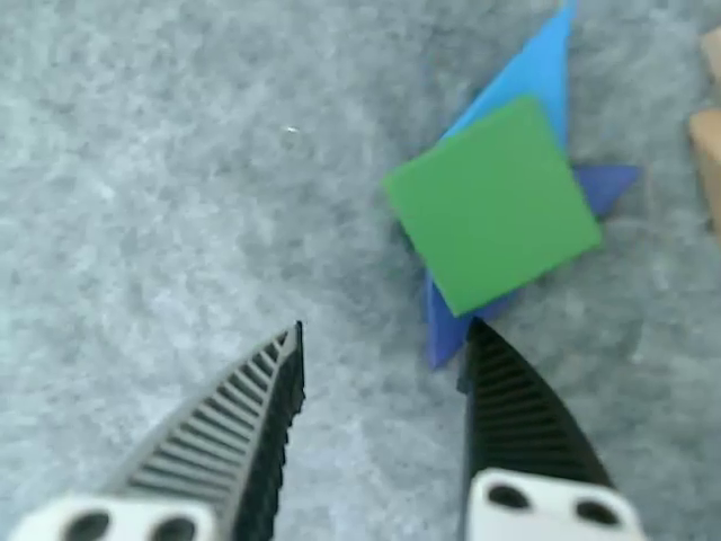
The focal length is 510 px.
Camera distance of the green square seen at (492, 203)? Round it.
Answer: about 10 centimeters
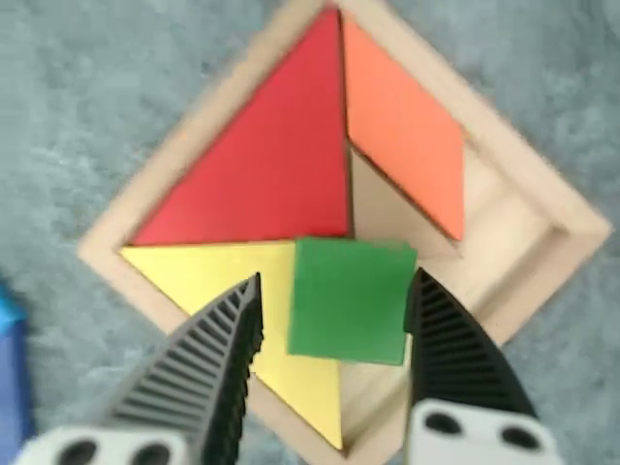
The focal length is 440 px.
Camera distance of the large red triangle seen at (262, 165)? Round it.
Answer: about 14 centimeters
